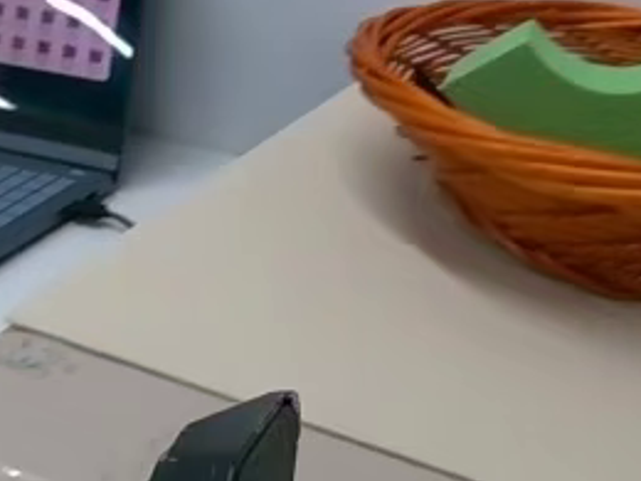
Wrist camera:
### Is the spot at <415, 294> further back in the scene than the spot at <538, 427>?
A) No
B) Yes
B

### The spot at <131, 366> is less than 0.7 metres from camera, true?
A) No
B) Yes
B

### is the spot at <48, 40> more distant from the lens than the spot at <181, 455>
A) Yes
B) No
A

